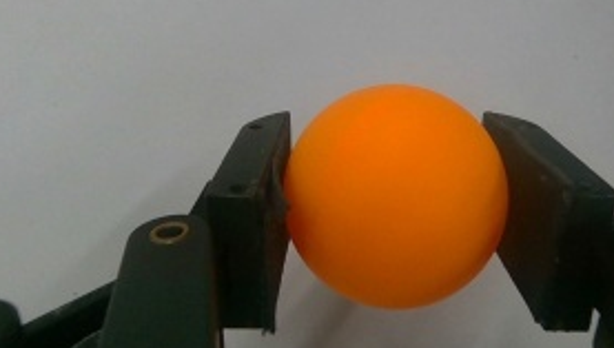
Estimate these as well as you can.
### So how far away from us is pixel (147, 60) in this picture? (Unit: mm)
About 166mm.

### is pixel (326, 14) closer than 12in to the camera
Yes.

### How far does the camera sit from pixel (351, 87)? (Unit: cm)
Close to 15.9cm.

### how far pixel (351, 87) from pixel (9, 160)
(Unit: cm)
About 10.7cm, straight-line.

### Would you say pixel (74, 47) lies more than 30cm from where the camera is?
No.

